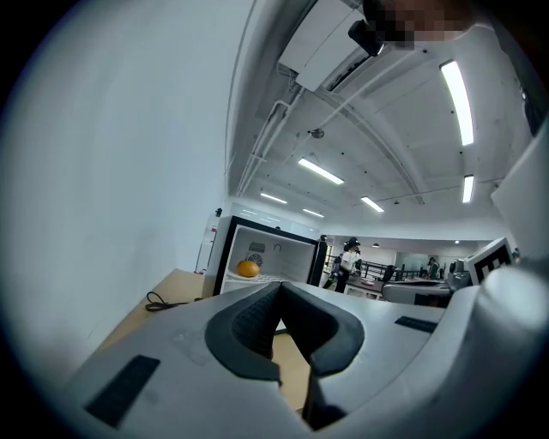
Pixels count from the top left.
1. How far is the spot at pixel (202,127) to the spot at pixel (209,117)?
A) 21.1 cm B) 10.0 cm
B
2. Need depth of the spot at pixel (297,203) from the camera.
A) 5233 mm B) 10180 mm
A
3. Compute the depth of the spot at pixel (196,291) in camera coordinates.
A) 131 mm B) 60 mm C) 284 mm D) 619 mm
D
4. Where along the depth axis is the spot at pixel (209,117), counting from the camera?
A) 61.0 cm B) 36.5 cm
A
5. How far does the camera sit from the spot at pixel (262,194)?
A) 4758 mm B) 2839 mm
A
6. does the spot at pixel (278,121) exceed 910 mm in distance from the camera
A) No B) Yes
B
